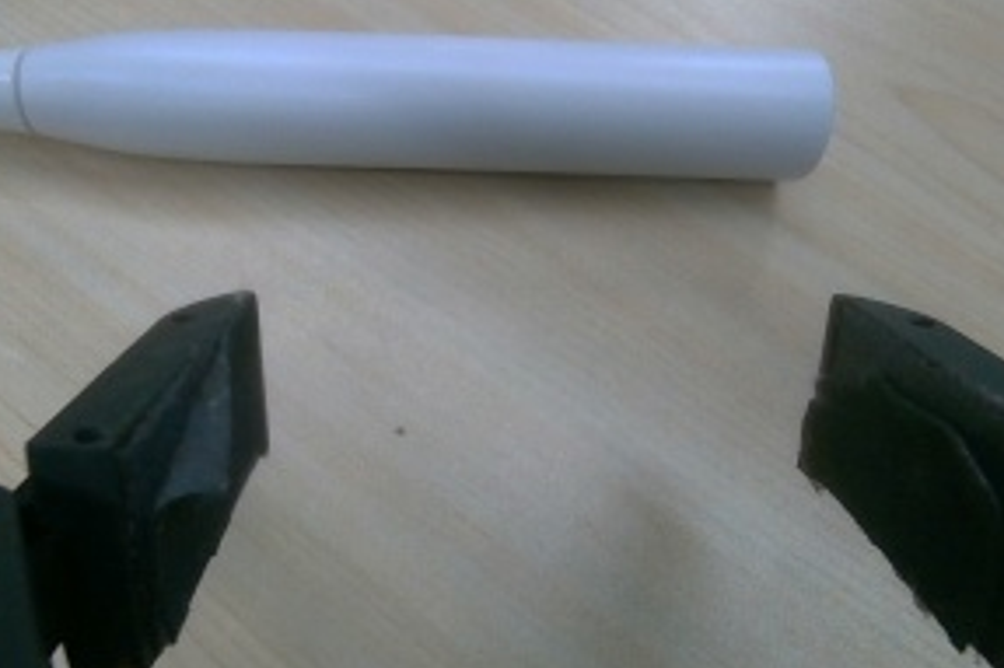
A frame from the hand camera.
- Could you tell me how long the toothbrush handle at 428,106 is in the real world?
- 149 mm, roughly.
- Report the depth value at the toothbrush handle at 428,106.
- About 139 mm from the camera.
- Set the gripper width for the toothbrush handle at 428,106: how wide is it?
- About 24 mm, judging by the image.
